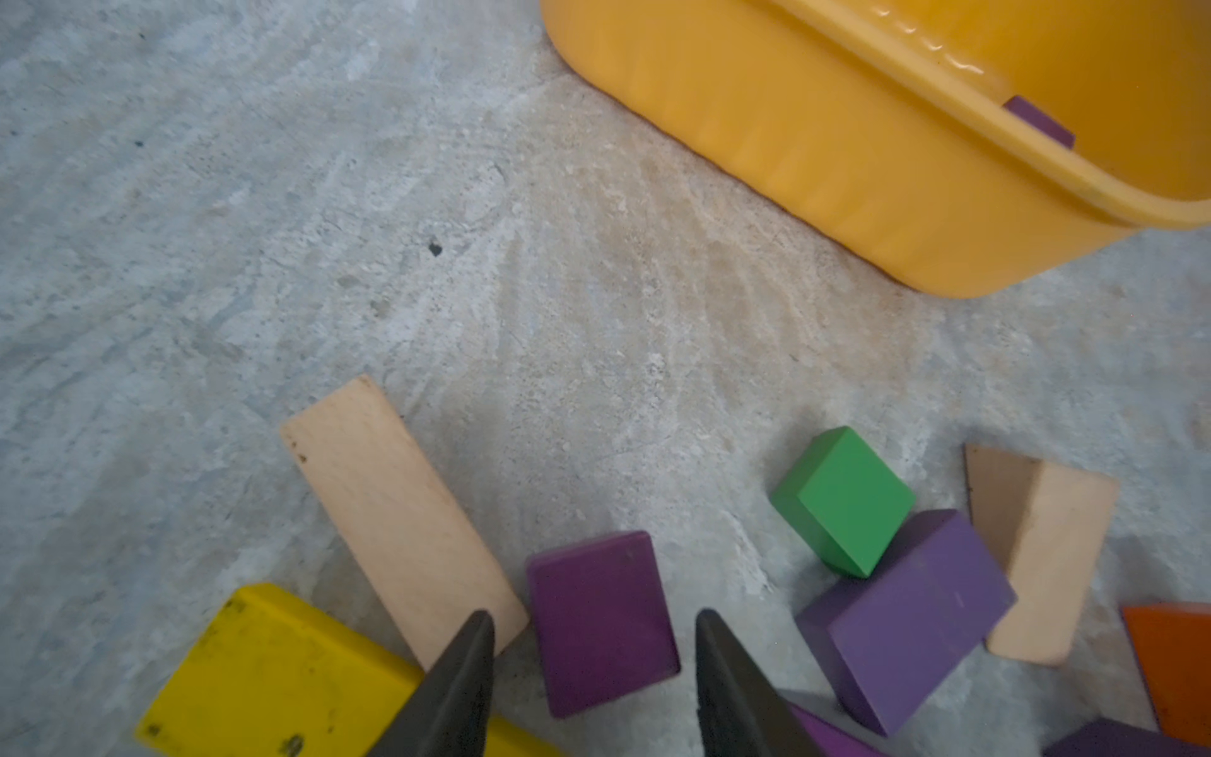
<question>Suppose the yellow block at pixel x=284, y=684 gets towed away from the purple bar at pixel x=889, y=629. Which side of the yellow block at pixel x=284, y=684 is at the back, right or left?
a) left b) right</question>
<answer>b</answer>
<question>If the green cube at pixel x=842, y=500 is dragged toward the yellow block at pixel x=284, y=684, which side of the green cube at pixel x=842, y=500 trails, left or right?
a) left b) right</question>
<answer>b</answer>
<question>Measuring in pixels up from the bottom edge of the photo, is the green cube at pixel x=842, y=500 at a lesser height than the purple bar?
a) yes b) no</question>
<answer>b</answer>
